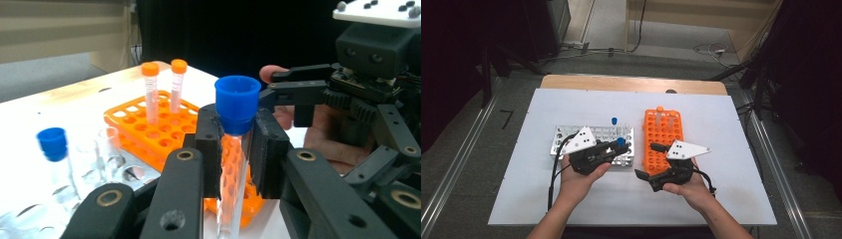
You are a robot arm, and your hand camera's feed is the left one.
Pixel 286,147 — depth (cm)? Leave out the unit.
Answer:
7.7
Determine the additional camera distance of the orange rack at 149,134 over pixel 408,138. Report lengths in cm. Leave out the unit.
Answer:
16.0
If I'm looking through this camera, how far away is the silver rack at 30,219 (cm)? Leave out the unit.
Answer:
21.6
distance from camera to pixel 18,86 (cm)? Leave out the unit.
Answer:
160.8
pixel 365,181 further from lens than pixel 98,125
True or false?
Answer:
false
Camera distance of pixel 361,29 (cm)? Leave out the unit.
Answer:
16.4
